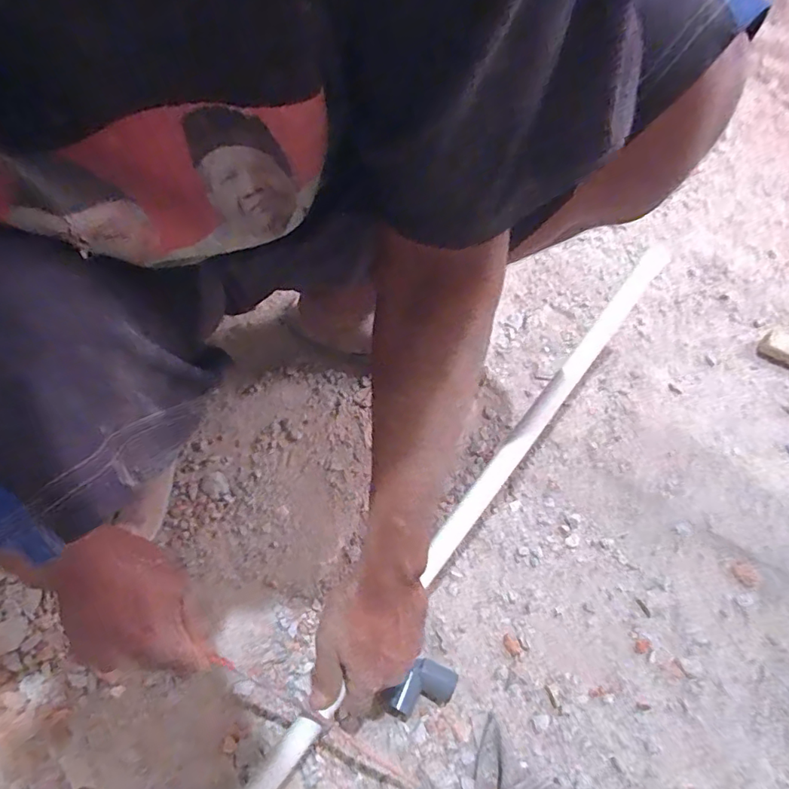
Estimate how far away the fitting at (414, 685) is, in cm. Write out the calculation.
Opposite edges: (394, 717), (447, 667)
Actual size ≈ 7.2 cm
Apparent size = √((447 − 394)² + (717 − 667)²) = 73 px
Focal length ≈ 510 px
Depth = focal length × actual size ÷ apparent size = 510 × 7.2 ÷ 73 = 50.3 cm
